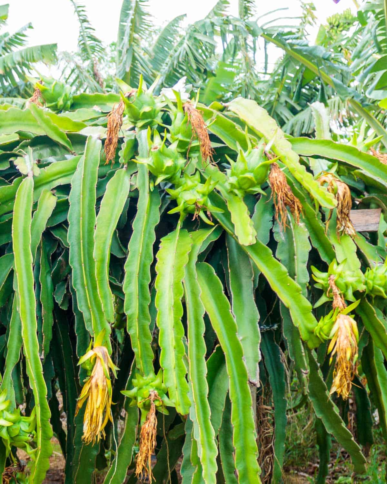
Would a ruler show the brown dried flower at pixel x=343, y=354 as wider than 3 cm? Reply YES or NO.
YES
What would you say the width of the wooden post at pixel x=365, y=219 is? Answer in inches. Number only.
2.0
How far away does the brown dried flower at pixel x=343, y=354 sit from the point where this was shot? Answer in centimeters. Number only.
119.5
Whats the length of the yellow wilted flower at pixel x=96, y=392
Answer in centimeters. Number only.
21.0
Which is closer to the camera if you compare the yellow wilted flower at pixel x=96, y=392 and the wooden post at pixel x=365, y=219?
yellow wilted flower
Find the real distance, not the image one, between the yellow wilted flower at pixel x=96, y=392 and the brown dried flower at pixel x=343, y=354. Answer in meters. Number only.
0.472
